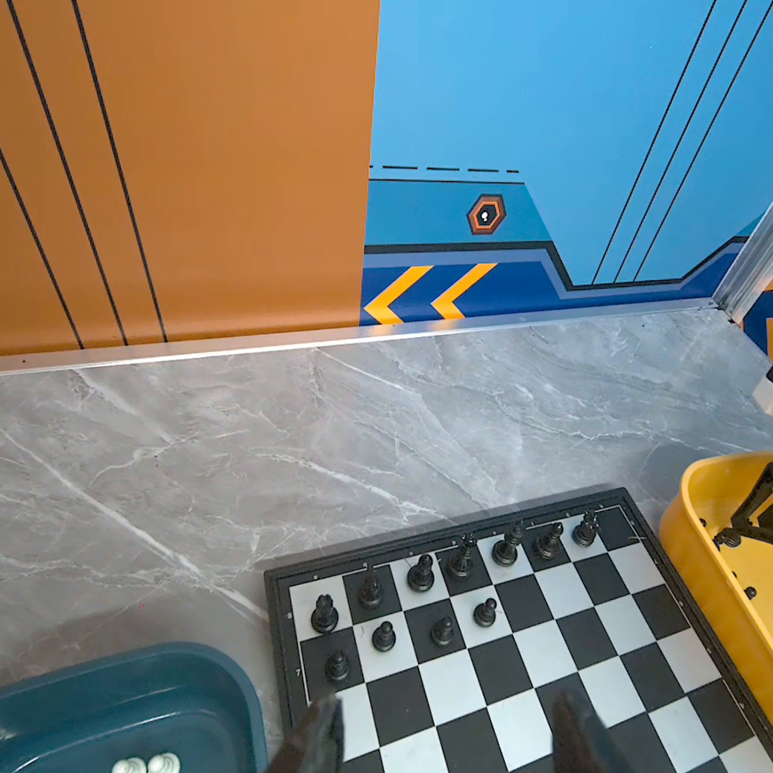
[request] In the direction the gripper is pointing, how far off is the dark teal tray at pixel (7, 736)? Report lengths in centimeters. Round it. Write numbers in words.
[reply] eleven centimetres
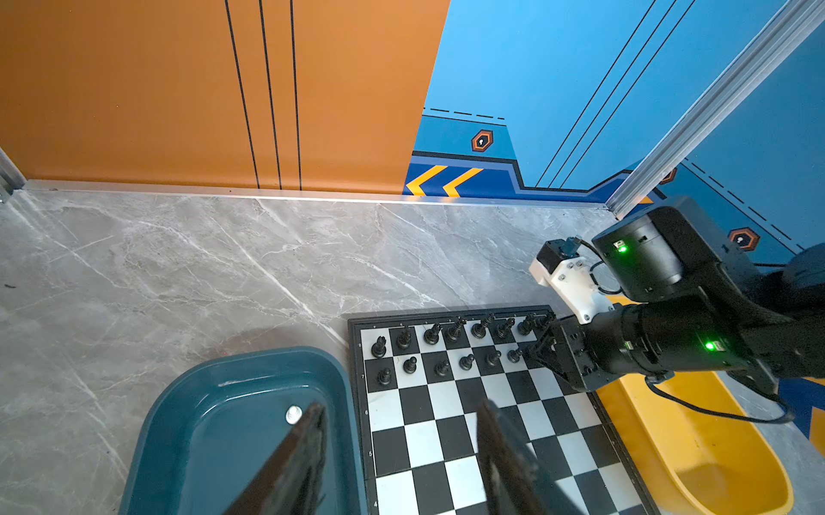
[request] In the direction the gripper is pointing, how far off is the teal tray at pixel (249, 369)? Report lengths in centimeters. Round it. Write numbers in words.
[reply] fifteen centimetres
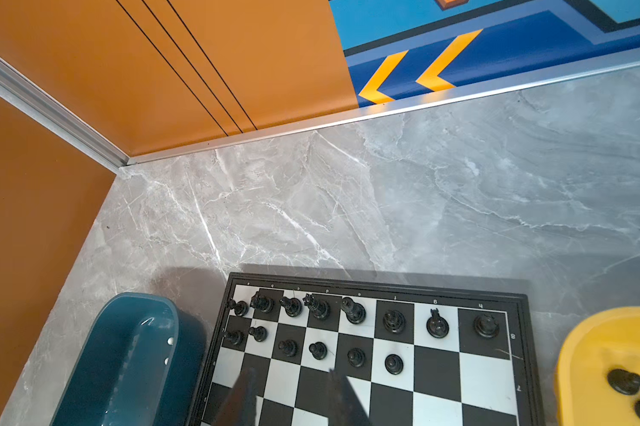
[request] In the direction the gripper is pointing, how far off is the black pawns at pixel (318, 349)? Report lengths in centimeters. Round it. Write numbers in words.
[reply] thirteen centimetres
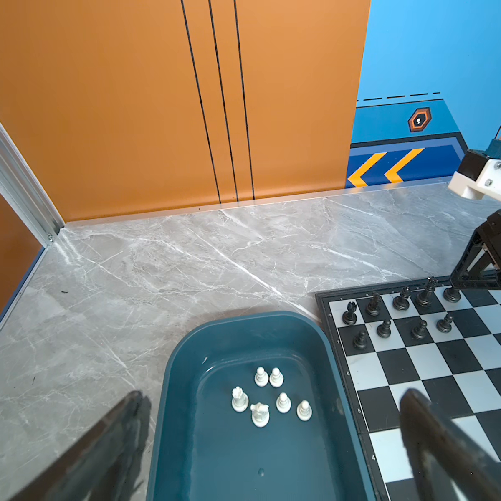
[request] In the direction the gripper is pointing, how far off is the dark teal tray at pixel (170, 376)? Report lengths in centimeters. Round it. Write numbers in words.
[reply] thirteen centimetres
